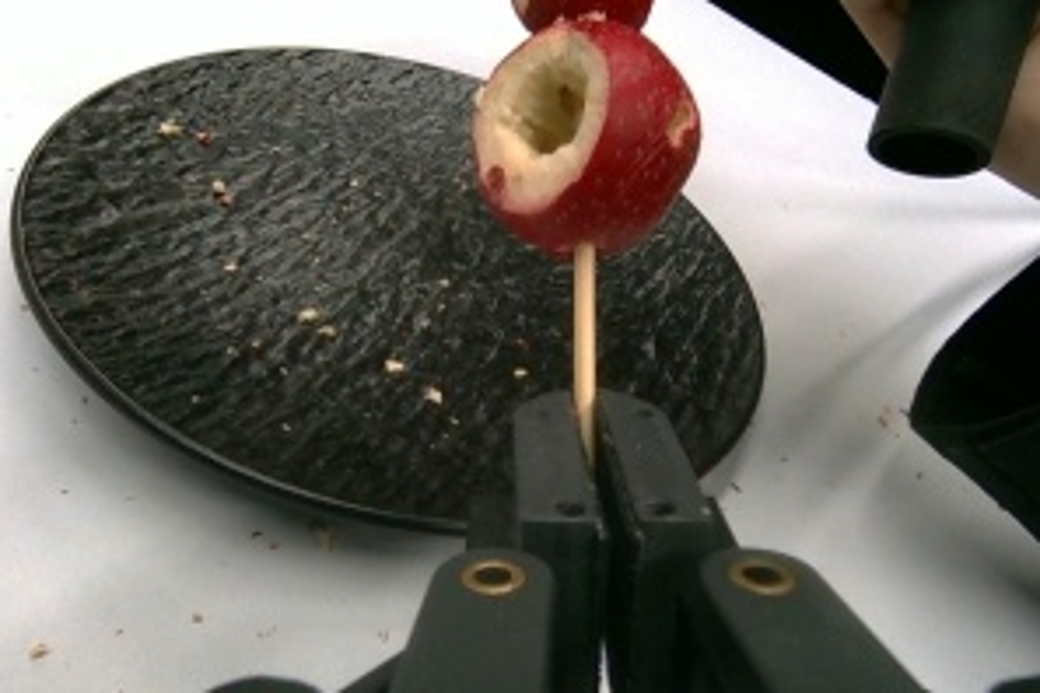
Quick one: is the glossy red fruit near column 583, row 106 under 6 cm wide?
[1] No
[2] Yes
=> 2
